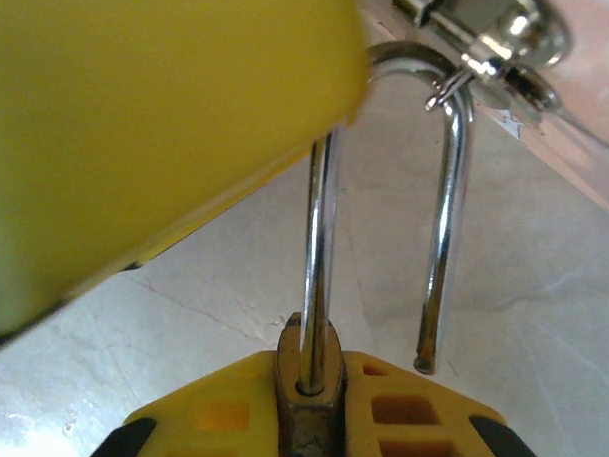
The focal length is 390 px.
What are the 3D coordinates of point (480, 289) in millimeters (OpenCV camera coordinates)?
(47, 16, 106)

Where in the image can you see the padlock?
[309, 352]

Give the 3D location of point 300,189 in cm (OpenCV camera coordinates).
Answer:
(-0.1, -1.3, 12.9)

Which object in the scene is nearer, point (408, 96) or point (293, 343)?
point (293, 343)

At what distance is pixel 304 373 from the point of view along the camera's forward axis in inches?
2.77

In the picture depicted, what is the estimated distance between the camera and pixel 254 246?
0.138 m

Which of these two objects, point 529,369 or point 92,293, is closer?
point 529,369

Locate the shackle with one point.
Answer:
[444, 227]

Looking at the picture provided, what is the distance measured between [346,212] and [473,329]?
49mm

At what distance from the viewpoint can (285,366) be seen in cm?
7.4

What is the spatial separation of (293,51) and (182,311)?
13.6cm

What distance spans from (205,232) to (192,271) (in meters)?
0.016

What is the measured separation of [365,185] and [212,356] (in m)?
0.086

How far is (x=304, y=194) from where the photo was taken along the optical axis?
0.128m

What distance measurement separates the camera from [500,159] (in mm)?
103

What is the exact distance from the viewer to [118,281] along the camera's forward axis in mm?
170

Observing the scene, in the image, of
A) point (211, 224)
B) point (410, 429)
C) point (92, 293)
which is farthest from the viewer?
point (92, 293)

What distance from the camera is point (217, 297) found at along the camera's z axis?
14.6 cm

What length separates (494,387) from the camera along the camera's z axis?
104mm
